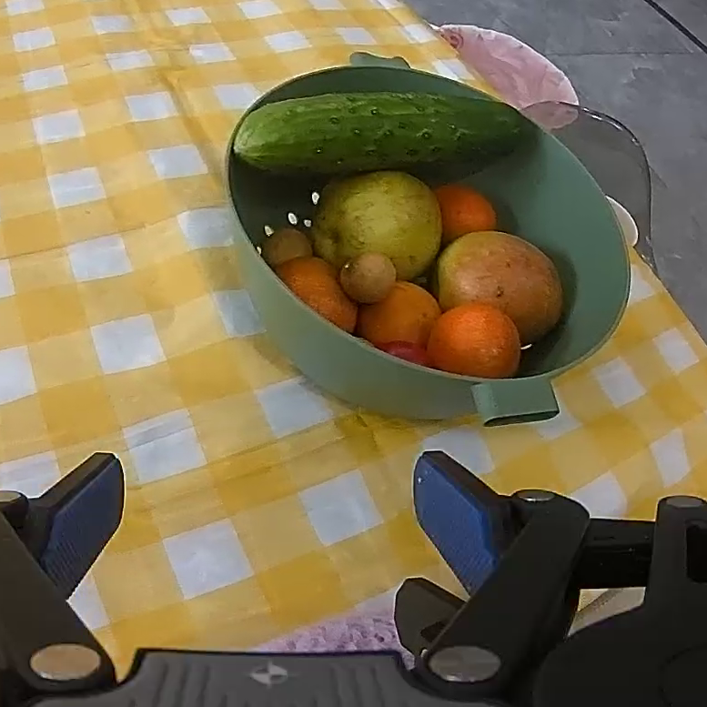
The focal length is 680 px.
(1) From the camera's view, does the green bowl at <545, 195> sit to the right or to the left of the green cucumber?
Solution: right
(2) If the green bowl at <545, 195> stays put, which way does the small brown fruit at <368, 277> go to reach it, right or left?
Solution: right
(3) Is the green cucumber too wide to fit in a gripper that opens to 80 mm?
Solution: nope
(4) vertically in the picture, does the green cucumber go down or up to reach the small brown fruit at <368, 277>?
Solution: down
